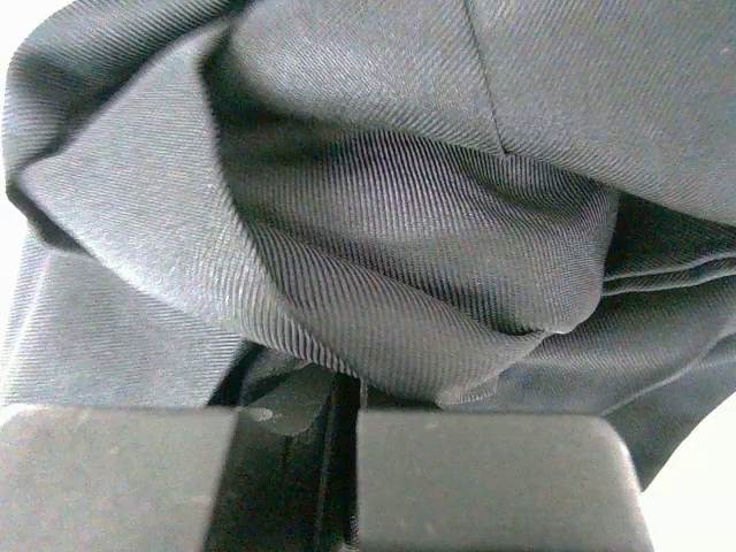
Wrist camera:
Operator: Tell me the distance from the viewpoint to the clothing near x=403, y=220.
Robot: 90 millimeters
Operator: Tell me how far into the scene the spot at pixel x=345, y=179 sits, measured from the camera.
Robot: 91 millimeters
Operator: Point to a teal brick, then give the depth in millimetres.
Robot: no teal brick in view
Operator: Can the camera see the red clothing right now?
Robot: no
